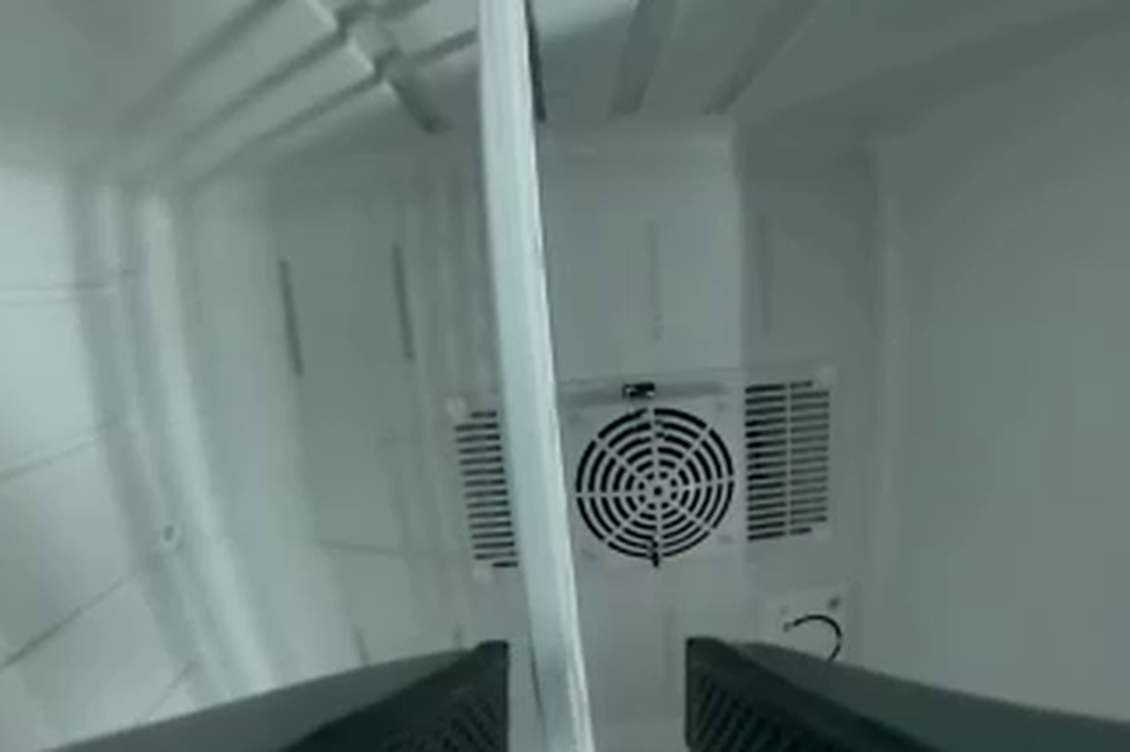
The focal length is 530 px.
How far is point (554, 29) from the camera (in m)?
0.133
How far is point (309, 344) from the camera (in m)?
0.245
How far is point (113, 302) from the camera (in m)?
0.193
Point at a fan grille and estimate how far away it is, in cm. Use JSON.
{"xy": [655, 477], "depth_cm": 25.9}
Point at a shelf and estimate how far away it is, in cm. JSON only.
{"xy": [512, 358], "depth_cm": 7.7}
